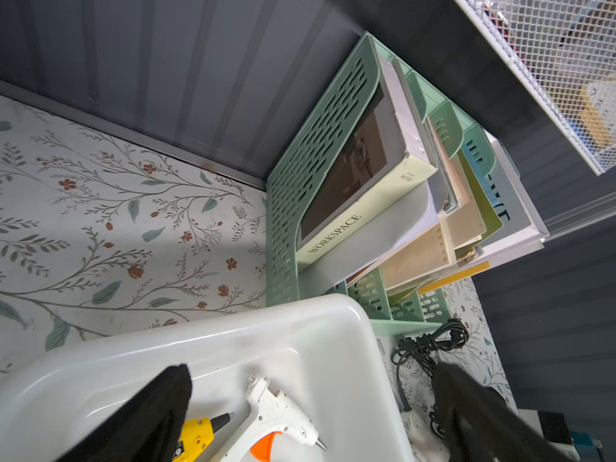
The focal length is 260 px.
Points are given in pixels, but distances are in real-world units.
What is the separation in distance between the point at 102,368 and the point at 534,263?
94.0cm

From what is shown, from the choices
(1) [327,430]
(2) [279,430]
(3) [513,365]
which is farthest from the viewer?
(3) [513,365]

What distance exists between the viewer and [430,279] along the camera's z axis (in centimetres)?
35.1

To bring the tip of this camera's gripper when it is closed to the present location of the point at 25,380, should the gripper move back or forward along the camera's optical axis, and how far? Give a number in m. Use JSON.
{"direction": "forward", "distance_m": 0.053}

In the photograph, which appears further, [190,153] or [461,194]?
[190,153]

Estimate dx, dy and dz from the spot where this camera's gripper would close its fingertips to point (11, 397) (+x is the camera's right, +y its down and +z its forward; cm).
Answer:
(-16.4, 3.6, 4.8)

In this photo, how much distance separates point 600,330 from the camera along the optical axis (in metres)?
0.58

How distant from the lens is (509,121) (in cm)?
42.5

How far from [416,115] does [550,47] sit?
0.11 metres

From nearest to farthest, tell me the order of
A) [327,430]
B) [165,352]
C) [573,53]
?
[165,352] → [573,53] → [327,430]

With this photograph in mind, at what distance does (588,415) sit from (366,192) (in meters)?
0.77

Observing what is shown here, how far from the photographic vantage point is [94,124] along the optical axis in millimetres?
362

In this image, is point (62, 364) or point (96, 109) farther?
point (96, 109)

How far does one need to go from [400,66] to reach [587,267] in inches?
27.58

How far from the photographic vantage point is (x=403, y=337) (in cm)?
50.7

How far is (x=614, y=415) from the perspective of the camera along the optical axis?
0.54 meters

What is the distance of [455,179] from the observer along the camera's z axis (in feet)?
0.92

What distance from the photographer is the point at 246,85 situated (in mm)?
361

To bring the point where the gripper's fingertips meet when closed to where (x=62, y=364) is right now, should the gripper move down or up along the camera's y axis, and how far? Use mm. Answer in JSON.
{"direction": "down", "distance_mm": 26}

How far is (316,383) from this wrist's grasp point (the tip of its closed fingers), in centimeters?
28.9

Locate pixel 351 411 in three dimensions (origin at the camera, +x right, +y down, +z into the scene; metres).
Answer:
(0.051, 0.198, 0.304)

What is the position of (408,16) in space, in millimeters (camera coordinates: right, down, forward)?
(118, -234, 302)

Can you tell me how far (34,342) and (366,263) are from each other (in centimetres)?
32.7

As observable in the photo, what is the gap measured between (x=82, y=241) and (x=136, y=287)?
2.98 inches

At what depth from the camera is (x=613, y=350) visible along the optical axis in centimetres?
55.7

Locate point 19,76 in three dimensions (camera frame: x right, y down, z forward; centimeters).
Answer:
(-37.5, -18.8, 33.7)

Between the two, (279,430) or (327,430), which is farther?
(327,430)
